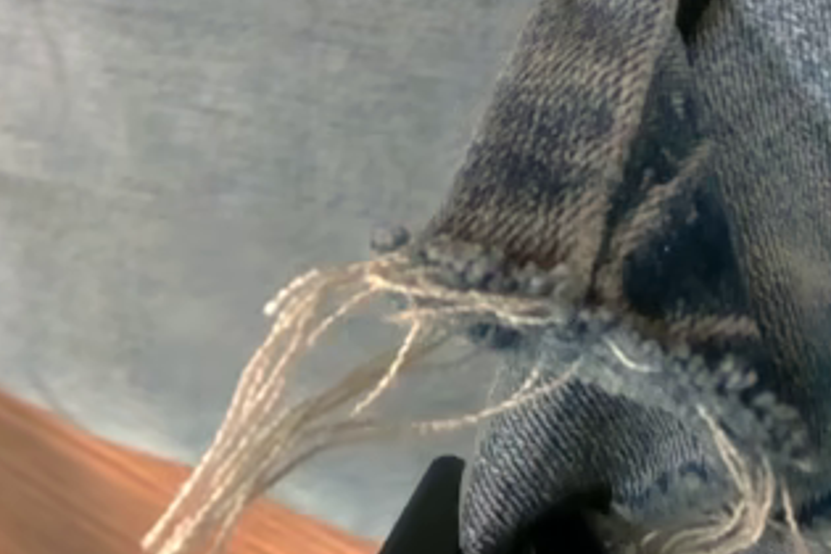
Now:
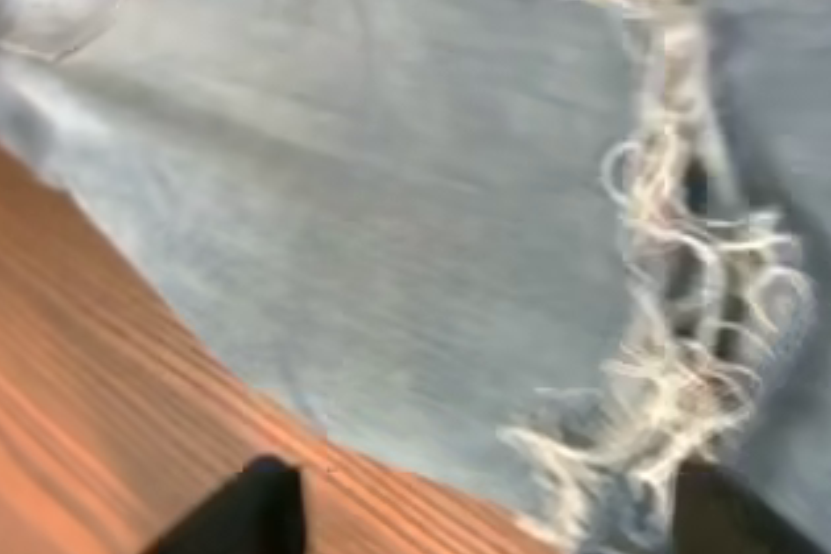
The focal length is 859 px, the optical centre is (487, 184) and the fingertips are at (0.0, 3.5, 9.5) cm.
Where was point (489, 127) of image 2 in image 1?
[160, 140]
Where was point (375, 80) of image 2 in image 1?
[70, 108]
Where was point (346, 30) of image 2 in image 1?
[42, 65]
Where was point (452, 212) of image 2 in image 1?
[138, 220]
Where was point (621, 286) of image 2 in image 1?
[273, 269]
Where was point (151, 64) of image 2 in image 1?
out of view
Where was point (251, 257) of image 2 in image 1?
out of view
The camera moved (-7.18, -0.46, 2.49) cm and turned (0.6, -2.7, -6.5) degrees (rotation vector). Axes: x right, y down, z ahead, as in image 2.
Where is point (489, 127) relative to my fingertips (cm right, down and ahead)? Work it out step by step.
Same point in image 1: (160, 140)
Lens distortion: small
With the camera's turn undone = (160, 140) rotated by (-0.6, 2.7, 6.5) degrees = (212, 116)
Parallax in x = 212 - 489 = -277 px
Pixels from centre = 212 - 487 = -275 px
Depth = (focal length * move right - pixels from centre * move ahead) / parallax = (859 * (-7.18) - (-275) * 2.49) / (-277) = (-6167.62 - (-684.75)) / (-277) = -5482.87 / (-277) = 19.8 cm
Right of the camera = (x - centre x) * depth / focal length = (489 - 487) * 19.8 / 859 = 0.0 cm
Down from the camera = (y - centre y) * depth / focal length = (127 - 184) * 19.8 / 859 = -1.3 cm
From the fingertips = (right, down, depth) - fingertips = (0.0, -1.3, 19.8) - (0.0, 3.5, 9.5) = (0.0, -4.8, 10.3) cm
Between the fingers? no
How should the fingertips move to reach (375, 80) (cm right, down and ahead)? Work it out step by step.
Same point in image 1: (70, 108)
Lens distortion: small
With the camera's turn undone = (70, 108) rotated by (-0.6, 2.7, 6.5) degrees = (130, 75)
Parallax in x = 130 - 375 = -245 px
Pixels from centre = 130 - 487 = -357 px
Depth = (focal length * move right - pixels from centre * move ahead) / parallax = (859 * (-7.18) - (-357) * 2.49) / (-245) = (-6167.62 - (-888.93)) / (-245) = -5278.69 / (-245) = 21.5 cm
Right of the camera = (x - centre x) * depth / focal length = (375 - 487) * 21.5 / 859 = -2.8 cm
Down from the camera = (y - centre y) * depth / focal length = (80 - 184) * 21.5 / 859 = -2.6 cm
From the fingertips = (right, down, depth) - fingertips = (-2.8, -2.6, 21.5) - (0.0, 3.5, 9.5) = (-2.8, -6.1, 12.0) cm
Between the fingers? no
